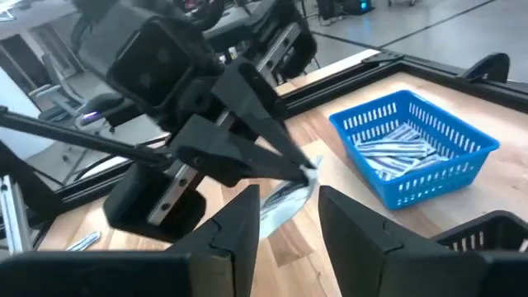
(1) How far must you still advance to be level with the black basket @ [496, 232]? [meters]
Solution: 0.063 meters
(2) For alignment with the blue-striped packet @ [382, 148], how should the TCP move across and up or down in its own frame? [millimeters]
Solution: 146 millimeters to the right / 68 millimeters down
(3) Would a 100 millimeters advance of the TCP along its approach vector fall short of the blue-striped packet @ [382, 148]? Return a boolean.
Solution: True
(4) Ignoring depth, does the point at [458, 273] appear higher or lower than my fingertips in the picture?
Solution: Lower
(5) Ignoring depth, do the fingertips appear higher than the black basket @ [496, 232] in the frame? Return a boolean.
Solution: True
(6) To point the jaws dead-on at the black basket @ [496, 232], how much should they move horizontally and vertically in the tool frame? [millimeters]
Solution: 156 millimeters to the right / 68 millimeters down
